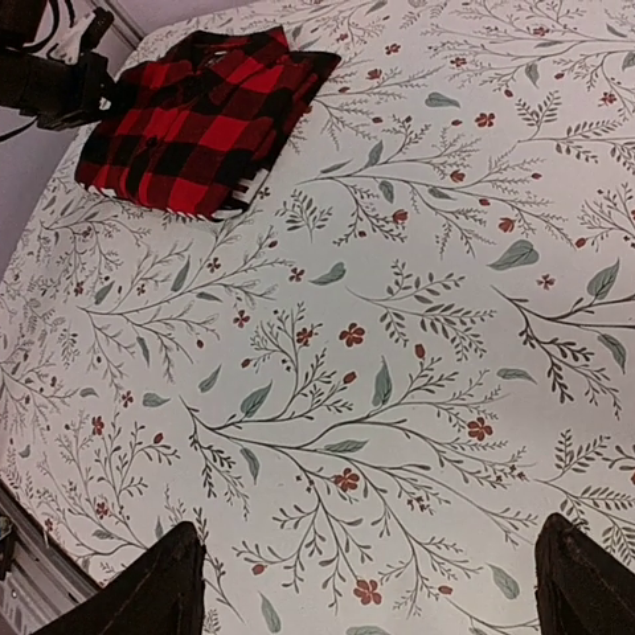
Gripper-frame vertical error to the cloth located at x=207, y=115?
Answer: Up by 9.6 centimetres
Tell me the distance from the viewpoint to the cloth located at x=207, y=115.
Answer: 39.1 centimetres
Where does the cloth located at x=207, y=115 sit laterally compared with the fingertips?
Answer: Left by 15.1 centimetres
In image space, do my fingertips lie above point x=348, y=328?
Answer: No
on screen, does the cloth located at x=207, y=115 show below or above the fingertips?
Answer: Above
